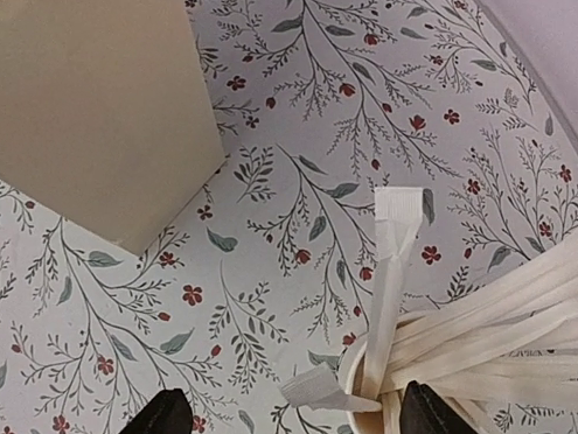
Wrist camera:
(1) Point [350, 334] or point [186, 139]: which one is nearer the camera? Use a full sentence.
Solution: Of point [350, 334] and point [186, 139], the lower depth value goes to point [186, 139].
(2) Give me the depth of point [474, 176]. Use a full sentence.
Solution: From where the picture was taken, point [474, 176] is about 346 millimeters away.
(3) Say the depth of point [221, 354]. Use a full sentence.
Solution: Looking through the camera, point [221, 354] is about 295 millimeters away.
(4) How far away from the viewer does point [217, 107] sit? Use a full sentence.
Solution: In this image, the depth of point [217, 107] is roughly 352 millimeters.
(5) Can you tell me which is farther away, point [543, 8] or point [40, 330]? Use a full sentence.
Solution: Out of point [543, 8] and point [40, 330], the one further from the camera is point [543, 8].
(6) distance point [221, 354] and point [186, 139]
Use a full sentence.
Solution: A straight line from point [221, 354] to point [186, 139] would be 164 millimeters long.
